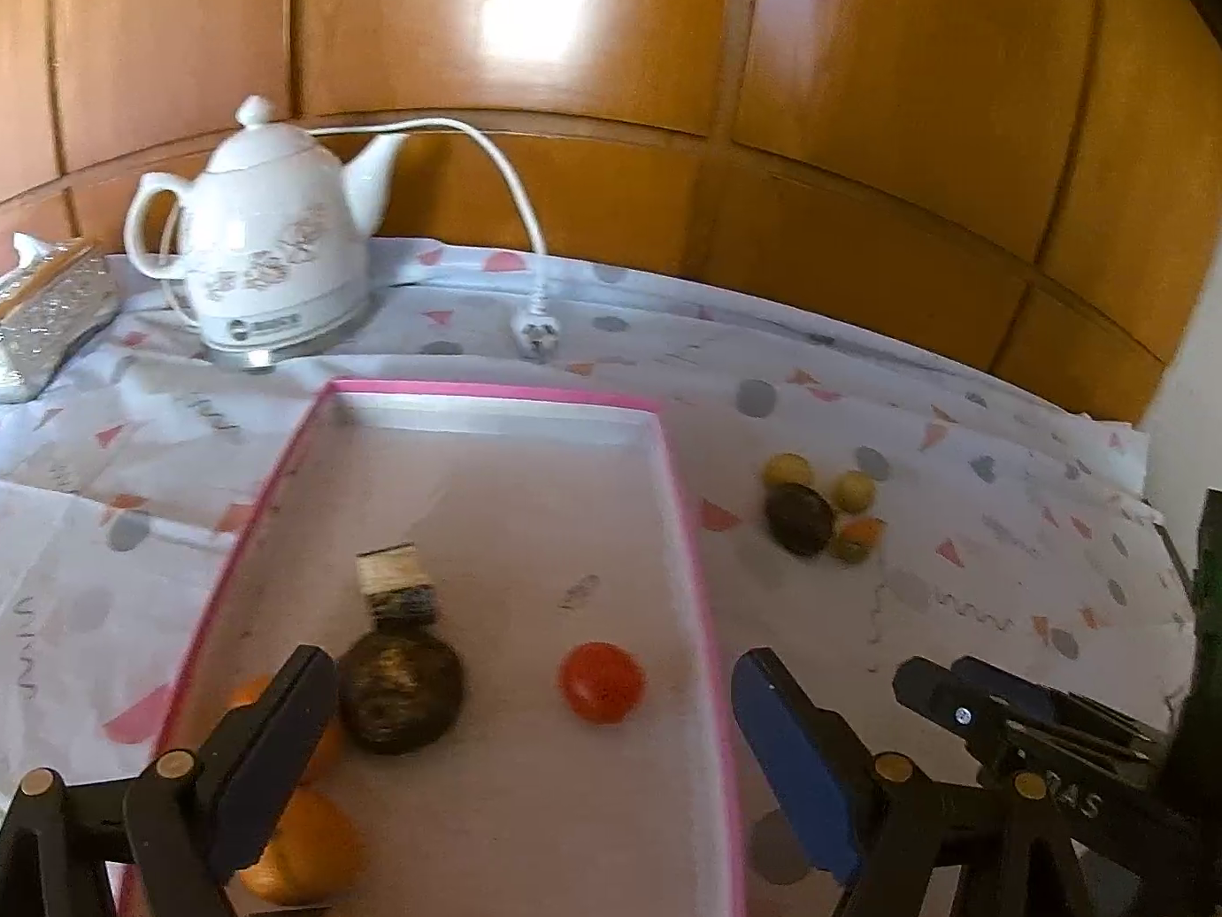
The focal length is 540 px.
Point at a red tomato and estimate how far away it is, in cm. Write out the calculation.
Location: (602, 682)
Edge pixels: (571, 711), (630, 653)
Apparent size = √((630 - 571)² + (711 - 653)²) = 83 px
Physical size ≈ 3.0 cm
Depth = focal length · physical size / apparent size = 540 · 3.0 / 83 = 19.5 cm
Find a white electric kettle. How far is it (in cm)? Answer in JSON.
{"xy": [272, 253], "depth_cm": 30.9}
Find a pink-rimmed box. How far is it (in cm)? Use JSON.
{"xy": [672, 497], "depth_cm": 24.4}
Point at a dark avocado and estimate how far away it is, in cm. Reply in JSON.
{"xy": [401, 700], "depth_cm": 16.7}
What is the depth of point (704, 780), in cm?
16.3
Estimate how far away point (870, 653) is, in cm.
22.1
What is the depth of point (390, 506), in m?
0.261
